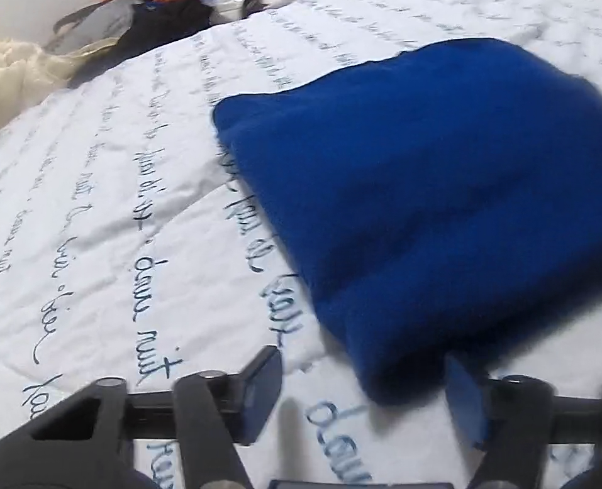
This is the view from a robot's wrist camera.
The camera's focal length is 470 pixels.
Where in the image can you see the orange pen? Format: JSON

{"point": null}

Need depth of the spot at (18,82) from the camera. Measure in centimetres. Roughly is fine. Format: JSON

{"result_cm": 67}

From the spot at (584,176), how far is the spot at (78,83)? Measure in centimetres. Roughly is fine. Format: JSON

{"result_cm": 76}

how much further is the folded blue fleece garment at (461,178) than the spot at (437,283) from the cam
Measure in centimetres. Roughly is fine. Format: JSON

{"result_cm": 4}

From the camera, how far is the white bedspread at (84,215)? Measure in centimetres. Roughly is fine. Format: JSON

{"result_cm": 32}

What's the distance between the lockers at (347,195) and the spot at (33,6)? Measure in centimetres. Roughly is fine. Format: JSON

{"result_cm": null}

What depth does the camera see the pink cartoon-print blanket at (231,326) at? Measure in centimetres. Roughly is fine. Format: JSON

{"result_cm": null}

